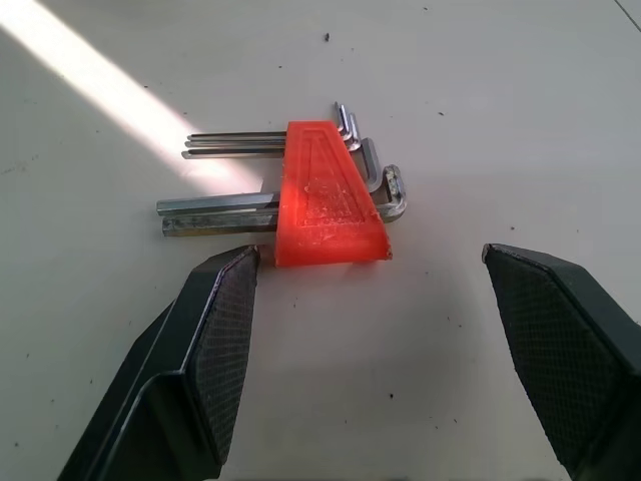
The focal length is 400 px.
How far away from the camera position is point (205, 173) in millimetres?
123

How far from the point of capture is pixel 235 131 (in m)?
0.131

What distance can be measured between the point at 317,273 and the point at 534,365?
0.056 metres

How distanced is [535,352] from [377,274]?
44 millimetres

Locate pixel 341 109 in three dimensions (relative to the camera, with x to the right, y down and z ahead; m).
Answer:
(0.009, -0.045, 0.136)

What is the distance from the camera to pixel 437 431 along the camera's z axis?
87 mm

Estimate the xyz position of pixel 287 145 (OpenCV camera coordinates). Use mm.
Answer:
(-8, -28, 116)

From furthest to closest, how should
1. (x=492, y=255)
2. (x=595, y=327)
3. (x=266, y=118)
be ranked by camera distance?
(x=266, y=118), (x=492, y=255), (x=595, y=327)

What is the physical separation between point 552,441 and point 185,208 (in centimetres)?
10.0

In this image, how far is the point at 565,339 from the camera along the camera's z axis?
68 mm

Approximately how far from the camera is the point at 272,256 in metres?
0.112

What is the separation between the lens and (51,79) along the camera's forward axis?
0.459 ft

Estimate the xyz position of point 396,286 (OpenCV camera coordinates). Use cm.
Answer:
(2.2, 1.3, 10.9)

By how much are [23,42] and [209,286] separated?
0.144m

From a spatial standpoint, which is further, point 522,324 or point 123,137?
point 123,137

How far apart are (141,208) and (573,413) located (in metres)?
0.113

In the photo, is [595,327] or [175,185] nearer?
[595,327]

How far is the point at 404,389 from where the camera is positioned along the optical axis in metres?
0.093

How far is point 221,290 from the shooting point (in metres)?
0.074

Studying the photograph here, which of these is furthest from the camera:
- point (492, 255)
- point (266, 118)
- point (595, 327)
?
point (266, 118)

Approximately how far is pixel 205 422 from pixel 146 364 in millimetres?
13

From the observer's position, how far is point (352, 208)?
103 millimetres

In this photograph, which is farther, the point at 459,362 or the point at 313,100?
the point at 313,100
